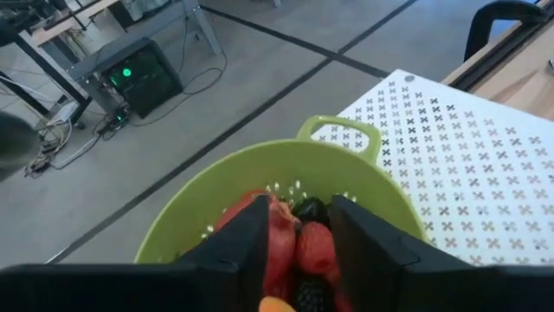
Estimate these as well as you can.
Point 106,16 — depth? 3.65 metres.
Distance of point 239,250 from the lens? 0.06 metres.
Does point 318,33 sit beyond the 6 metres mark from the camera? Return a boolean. False
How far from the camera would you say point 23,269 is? 0.03 metres.
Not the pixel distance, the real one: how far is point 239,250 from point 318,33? 2.87 metres.
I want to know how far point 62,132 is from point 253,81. 2.19 metres.
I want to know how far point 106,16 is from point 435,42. 3.91 metres.
